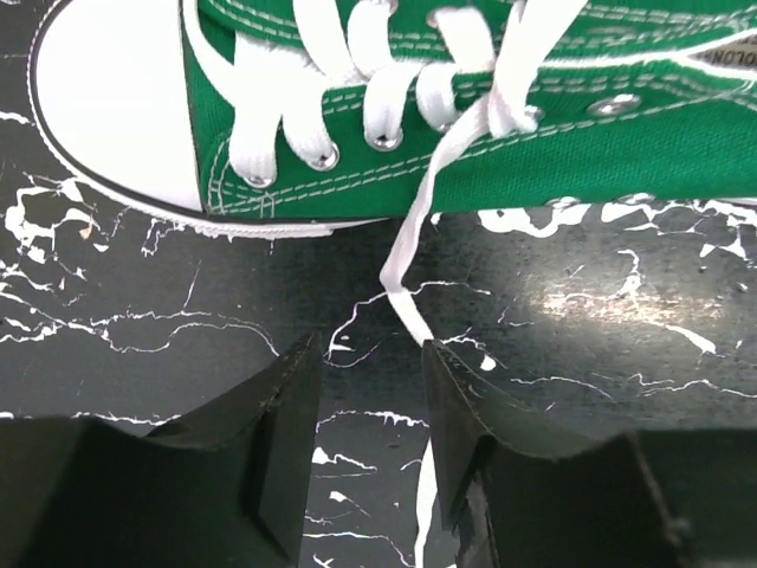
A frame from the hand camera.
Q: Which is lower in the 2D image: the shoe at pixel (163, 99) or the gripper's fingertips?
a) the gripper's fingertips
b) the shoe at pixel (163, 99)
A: a)
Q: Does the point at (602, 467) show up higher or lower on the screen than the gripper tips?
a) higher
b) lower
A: b)
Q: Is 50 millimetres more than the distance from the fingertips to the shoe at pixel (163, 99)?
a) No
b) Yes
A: a)
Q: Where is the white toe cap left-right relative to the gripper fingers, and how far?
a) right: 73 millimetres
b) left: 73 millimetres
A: b)
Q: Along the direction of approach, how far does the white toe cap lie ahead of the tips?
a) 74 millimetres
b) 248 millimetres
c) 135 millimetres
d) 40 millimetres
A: d)
